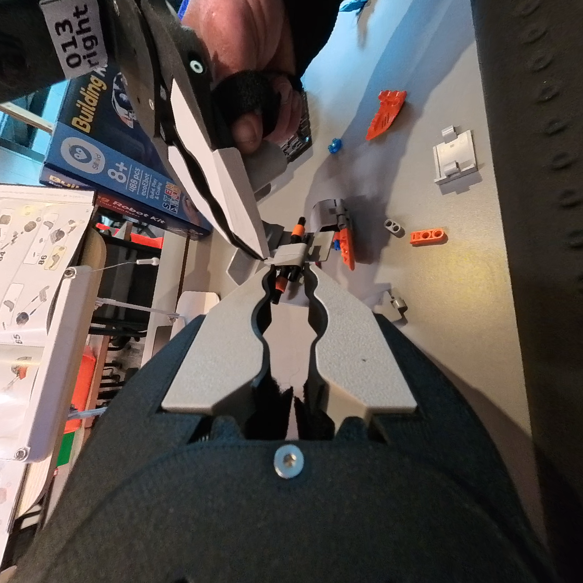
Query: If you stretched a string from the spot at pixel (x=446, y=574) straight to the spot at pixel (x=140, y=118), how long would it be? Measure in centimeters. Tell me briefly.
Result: It's about 25.4 cm.
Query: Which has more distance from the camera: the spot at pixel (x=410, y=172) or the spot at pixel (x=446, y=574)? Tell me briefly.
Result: The spot at pixel (x=410, y=172) is deeper.
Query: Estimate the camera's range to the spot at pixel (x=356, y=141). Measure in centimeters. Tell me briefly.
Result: About 25.3 cm from the camera.
